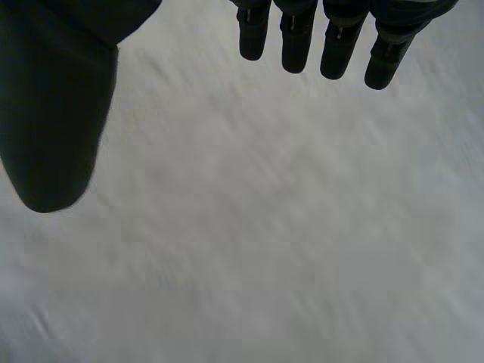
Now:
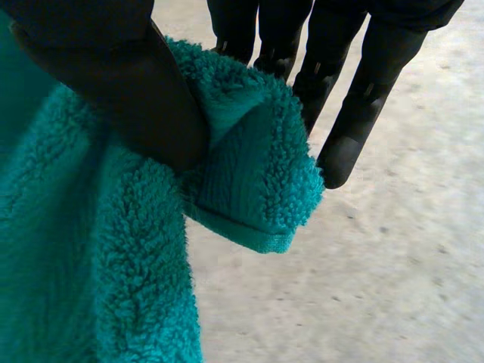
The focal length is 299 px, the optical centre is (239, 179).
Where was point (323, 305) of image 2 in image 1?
[136, 146]
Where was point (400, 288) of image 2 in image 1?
[201, 127]
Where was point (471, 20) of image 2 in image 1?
out of view
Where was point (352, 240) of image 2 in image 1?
[159, 90]
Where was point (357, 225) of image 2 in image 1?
[163, 78]
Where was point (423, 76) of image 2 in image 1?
out of view
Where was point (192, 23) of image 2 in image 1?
out of view
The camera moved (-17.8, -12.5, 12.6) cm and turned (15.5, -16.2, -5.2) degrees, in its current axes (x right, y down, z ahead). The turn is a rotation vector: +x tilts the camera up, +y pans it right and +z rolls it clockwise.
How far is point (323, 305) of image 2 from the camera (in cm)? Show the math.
Same point in image 1: (136, 146)
Lens distortion: small
Corrected for the turn = (136, 146) rotated by (-15.5, 16.2, 5.2) degrees = (224, 222)
Parallax in x = 224 - 323 = -99 px
Pixels from centre = 224 - 239 = -15 px
Depth = (focal length · move right - pixels from centre · move ahead) / parallax = (299 · (-17.8) - (-15) · 12.6) / (-99) = (-5322.2 - (-189)) / (-99) = -5133.2 / (-99) = 51.9 cm
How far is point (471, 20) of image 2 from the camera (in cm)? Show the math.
Same point in image 1: out of view, so can't triangulate
Estimated depth ≈ 66.7 cm
